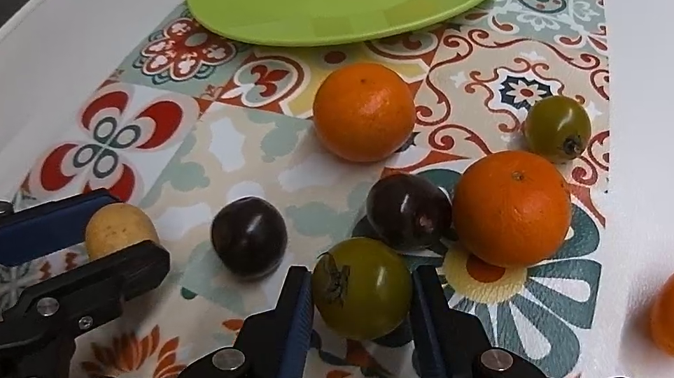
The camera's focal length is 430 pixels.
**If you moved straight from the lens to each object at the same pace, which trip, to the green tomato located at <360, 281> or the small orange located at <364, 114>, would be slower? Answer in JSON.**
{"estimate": "the small orange"}

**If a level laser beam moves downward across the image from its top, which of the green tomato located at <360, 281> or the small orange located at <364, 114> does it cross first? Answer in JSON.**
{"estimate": "the small orange"}

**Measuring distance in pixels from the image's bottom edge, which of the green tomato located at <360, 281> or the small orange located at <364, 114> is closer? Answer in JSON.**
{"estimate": "the green tomato"}

